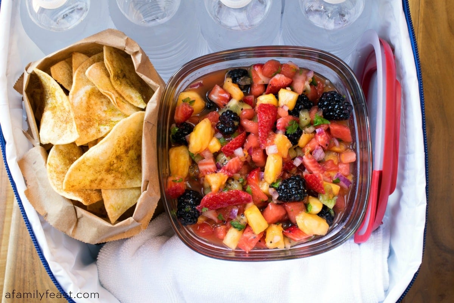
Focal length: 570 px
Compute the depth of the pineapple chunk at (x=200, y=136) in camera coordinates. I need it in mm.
The range from the camera to the pineapple chunk at (x=200, y=136) is 452 mm.
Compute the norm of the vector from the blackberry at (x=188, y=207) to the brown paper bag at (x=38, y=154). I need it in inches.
Measured point to point, the blackberry at (x=188, y=207) and the brown paper bag at (x=38, y=154) are 4.8 in apart.
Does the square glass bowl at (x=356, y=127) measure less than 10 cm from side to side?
no
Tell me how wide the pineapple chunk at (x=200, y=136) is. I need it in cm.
To grasp the pineapple chunk at (x=200, y=136), the gripper must open about 1.6 cm.
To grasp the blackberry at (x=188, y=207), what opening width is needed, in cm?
The blackberry at (x=188, y=207) has a width of 1.9 cm.
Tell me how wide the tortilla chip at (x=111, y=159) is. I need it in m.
To grasp the tortilla chip at (x=111, y=159), the gripper must open about 0.045 m.
